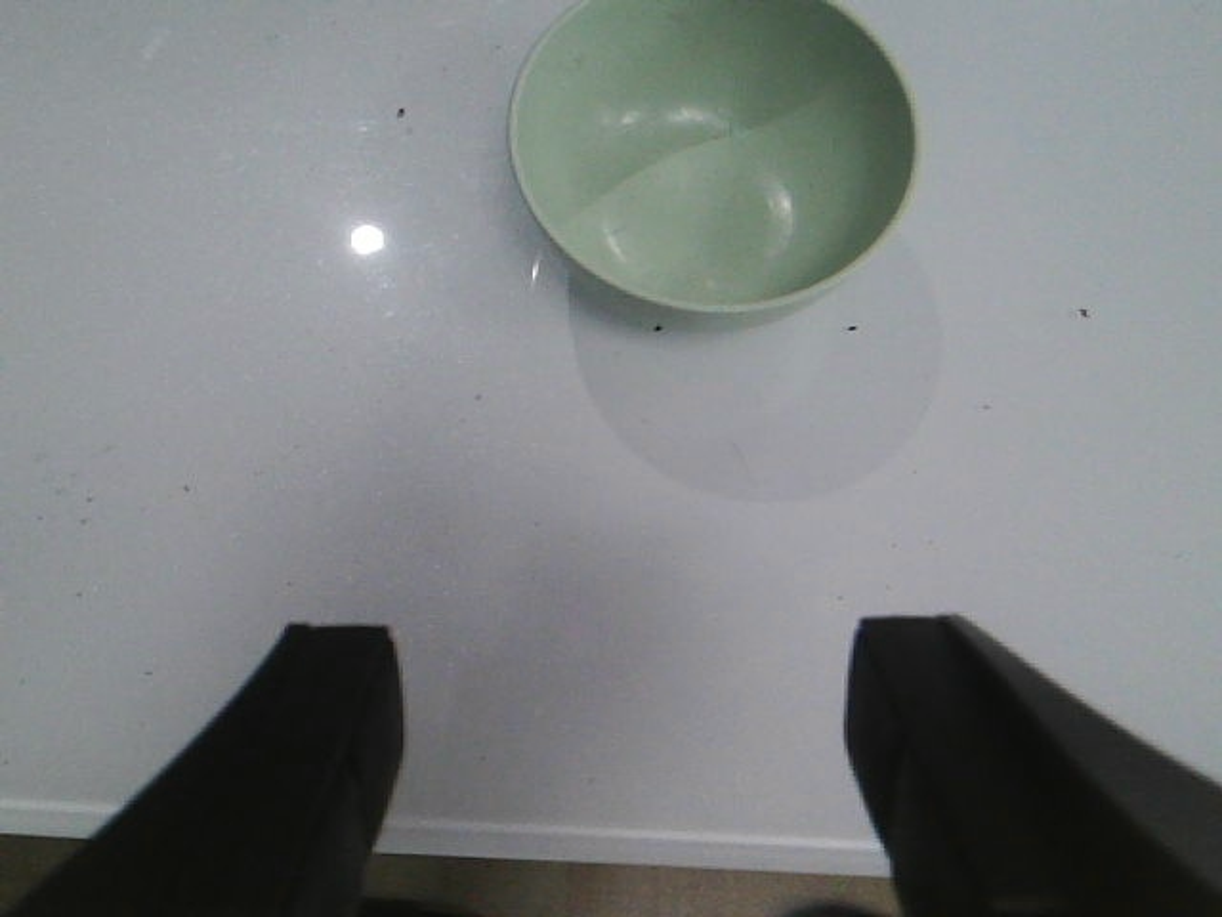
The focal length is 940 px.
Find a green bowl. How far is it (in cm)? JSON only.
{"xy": [715, 151], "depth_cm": 37.5}
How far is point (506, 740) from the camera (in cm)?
29.9
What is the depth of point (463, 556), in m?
0.32
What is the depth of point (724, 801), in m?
0.29
